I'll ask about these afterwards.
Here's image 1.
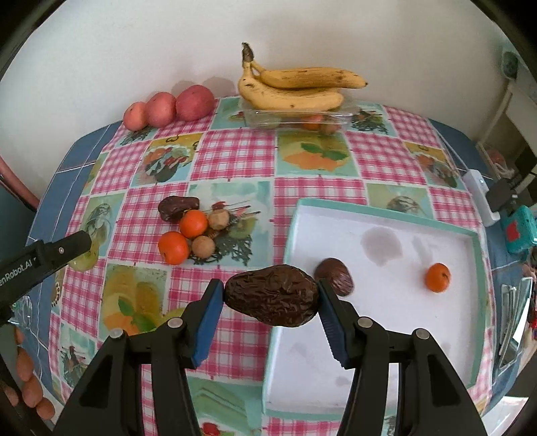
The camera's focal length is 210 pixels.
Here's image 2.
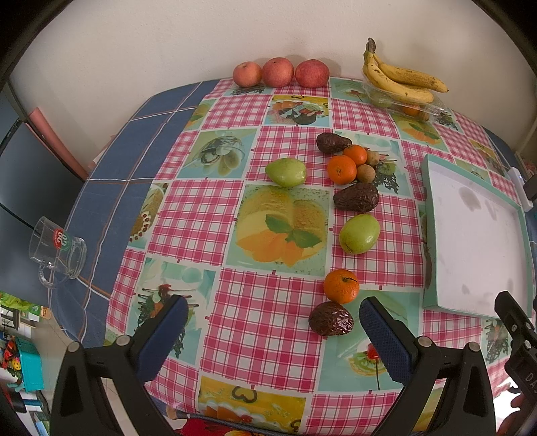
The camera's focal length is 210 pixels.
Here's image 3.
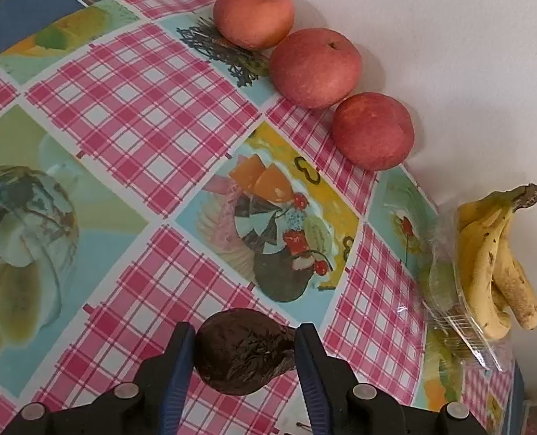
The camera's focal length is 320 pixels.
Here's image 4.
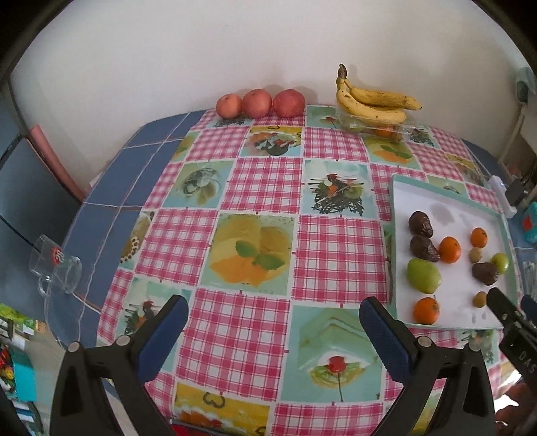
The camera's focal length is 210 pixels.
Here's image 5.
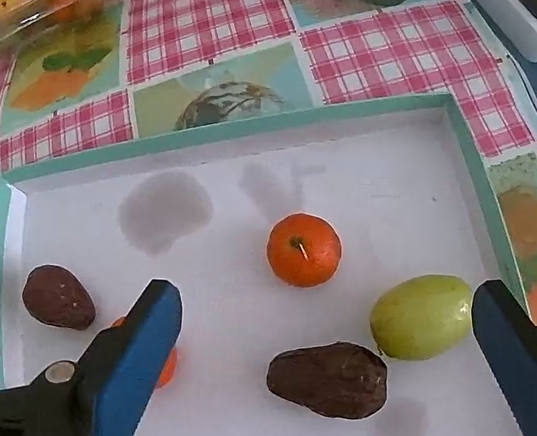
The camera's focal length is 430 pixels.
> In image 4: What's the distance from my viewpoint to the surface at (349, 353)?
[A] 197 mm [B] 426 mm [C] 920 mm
[A] 197 mm
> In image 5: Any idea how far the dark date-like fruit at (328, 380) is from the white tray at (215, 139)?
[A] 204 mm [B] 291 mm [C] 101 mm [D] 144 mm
[D] 144 mm
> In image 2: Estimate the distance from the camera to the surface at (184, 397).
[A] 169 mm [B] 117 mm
[A] 169 mm
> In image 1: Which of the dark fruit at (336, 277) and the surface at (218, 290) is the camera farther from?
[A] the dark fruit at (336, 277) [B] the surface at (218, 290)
[A] the dark fruit at (336, 277)
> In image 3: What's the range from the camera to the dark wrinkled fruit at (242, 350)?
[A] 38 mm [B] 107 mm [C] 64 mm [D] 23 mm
[B] 107 mm
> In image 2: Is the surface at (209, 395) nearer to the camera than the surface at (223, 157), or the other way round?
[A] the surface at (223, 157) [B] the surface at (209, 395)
[B] the surface at (209, 395)
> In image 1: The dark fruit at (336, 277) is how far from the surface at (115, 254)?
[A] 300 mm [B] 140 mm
[A] 300 mm
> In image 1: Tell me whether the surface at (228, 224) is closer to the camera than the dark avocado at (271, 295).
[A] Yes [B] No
[B] No
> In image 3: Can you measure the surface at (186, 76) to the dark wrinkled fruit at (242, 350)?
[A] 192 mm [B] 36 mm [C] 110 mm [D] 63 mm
[A] 192 mm
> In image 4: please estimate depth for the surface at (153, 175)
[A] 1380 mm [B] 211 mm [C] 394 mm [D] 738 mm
[C] 394 mm
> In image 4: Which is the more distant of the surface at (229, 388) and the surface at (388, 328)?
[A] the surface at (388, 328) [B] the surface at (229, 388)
[B] the surface at (229, 388)
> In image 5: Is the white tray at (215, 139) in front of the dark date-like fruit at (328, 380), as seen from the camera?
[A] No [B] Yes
[A] No
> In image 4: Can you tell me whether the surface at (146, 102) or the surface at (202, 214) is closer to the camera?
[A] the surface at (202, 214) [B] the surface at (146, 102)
[A] the surface at (202, 214)
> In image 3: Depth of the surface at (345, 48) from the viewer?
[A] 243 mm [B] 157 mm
[A] 243 mm
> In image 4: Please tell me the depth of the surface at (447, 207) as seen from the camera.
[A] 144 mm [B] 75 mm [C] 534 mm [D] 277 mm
[D] 277 mm
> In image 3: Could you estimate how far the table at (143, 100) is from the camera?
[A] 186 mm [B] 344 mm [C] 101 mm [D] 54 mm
[A] 186 mm
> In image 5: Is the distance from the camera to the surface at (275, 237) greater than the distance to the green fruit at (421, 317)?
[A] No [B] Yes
[B] Yes
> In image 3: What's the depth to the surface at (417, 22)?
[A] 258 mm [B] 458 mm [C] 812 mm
[A] 258 mm
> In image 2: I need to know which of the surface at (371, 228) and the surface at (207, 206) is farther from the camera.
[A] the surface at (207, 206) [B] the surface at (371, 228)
[A] the surface at (207, 206)
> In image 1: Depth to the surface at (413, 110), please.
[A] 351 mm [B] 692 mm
[A] 351 mm
